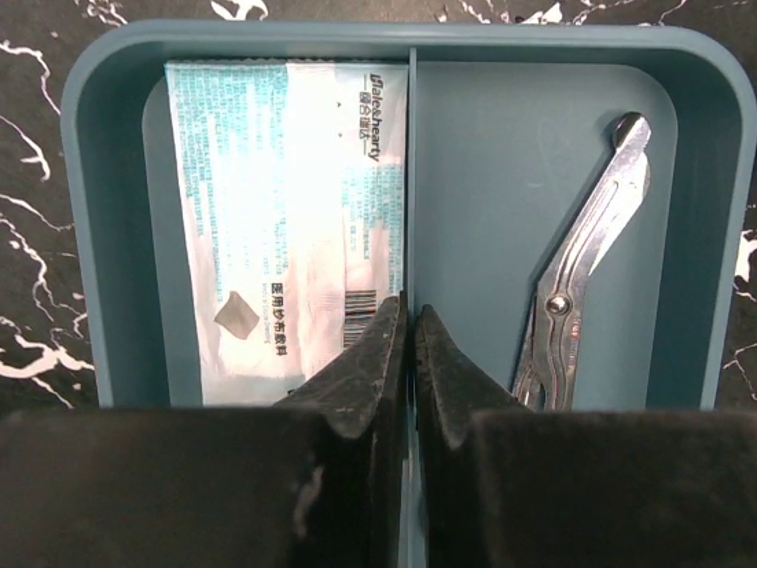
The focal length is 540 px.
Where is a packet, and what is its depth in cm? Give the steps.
Location: (283, 224)
Edges: (286, 63), (291, 385)
Apparent size = √((291 - 286)² + (385 - 63)²) = 322 px
Physical size ≈ 8.5 cm
Depth = focal length × physical size / apparent size = 540 × 8.5 / 322 = 14.3 cm
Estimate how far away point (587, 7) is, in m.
0.187
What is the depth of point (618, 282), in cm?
15.6
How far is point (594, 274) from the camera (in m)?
0.156
